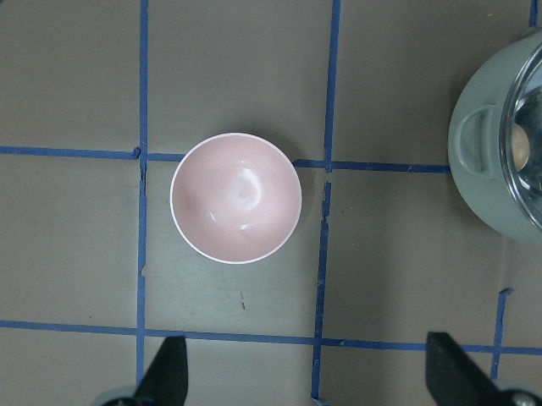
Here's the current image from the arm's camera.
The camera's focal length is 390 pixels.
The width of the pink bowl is 15.0 cm.
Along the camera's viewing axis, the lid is 42.7 cm out.
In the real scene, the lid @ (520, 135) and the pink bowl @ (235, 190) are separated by 33.3 cm, point to point.
